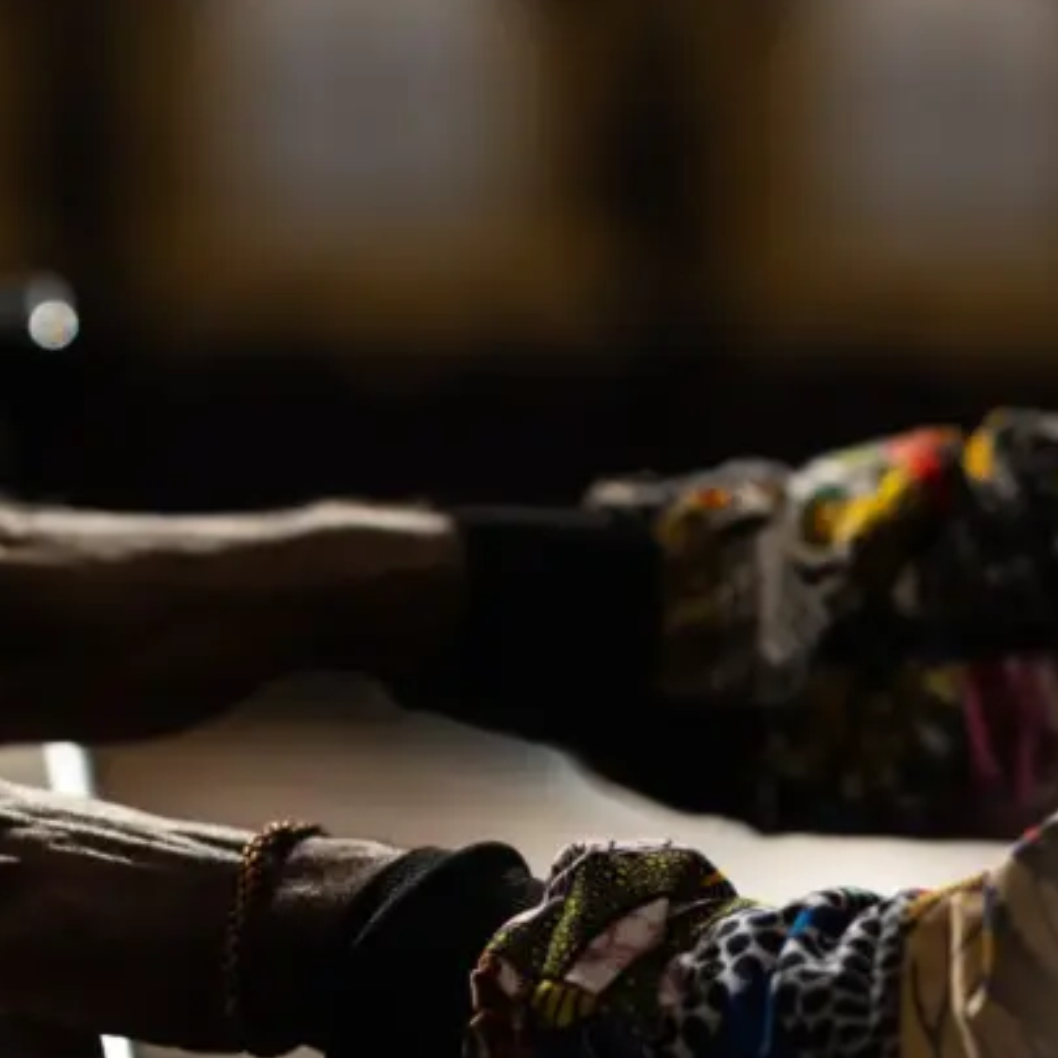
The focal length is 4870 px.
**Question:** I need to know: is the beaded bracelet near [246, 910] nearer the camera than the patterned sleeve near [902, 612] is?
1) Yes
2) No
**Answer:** 1

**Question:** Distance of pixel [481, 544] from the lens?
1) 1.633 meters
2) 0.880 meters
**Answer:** 1

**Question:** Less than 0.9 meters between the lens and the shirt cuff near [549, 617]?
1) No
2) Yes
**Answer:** 1

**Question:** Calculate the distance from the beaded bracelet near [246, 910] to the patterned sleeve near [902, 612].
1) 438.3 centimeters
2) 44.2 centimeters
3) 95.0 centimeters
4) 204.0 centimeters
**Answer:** 2

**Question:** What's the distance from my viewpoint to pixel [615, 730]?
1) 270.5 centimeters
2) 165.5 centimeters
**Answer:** 2

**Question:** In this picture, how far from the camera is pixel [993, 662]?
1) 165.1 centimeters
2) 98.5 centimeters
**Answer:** 1

